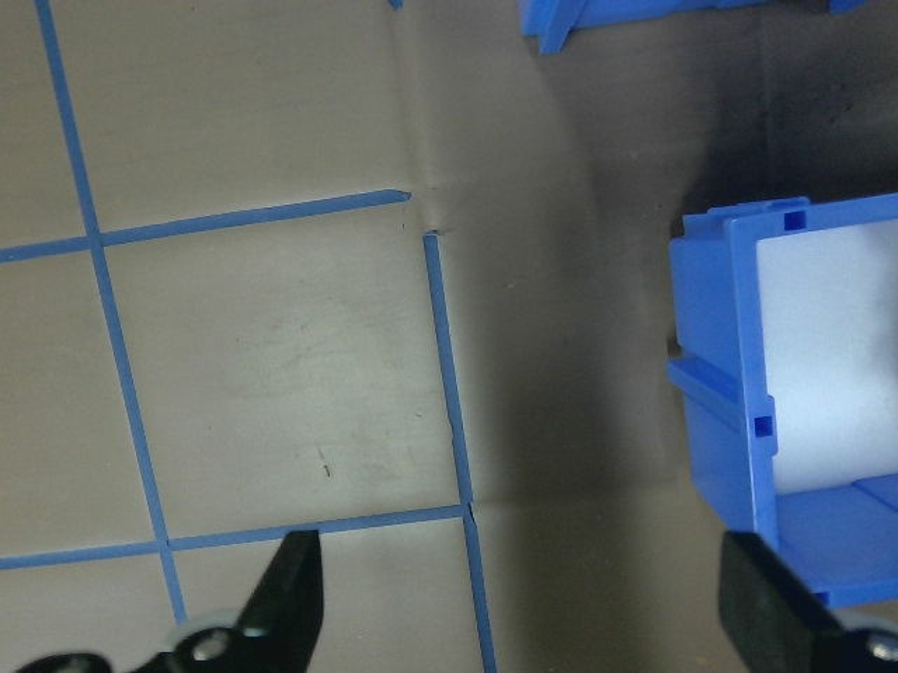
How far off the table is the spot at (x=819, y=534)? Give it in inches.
around 2.4 inches
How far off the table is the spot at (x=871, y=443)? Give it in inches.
around 0.8 inches
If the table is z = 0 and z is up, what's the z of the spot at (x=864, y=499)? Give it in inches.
around 1.3 inches
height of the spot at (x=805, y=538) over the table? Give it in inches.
around 2.5 inches
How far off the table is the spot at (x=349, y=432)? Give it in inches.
around 0.0 inches
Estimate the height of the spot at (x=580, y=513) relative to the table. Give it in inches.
around 0.0 inches
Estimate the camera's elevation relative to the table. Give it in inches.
around 18.1 inches
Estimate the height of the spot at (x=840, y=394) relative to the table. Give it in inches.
around 0.8 inches
